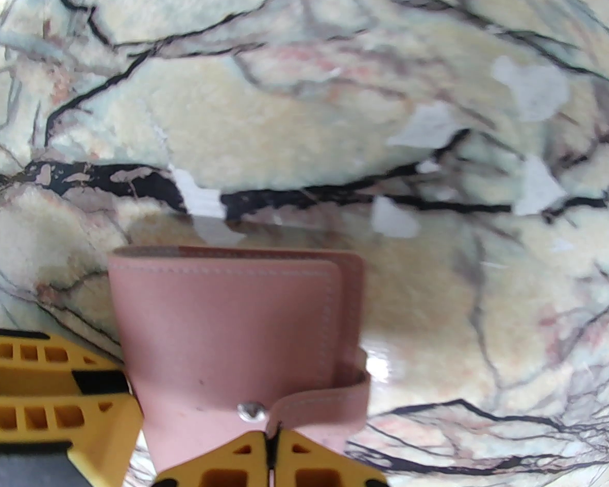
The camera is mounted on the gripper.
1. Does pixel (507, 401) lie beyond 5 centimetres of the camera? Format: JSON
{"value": true}
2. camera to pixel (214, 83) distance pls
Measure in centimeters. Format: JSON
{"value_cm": 9.5}
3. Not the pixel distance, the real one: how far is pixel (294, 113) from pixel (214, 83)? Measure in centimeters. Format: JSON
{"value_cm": 2.7}
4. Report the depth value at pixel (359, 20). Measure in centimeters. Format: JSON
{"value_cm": 8.9}
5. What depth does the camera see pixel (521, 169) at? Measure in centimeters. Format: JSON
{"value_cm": 9.5}
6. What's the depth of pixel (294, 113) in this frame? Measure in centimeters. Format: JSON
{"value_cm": 9.6}
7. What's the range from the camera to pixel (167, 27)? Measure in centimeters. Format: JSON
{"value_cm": 9.1}
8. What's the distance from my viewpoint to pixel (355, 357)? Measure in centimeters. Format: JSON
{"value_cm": 10.5}
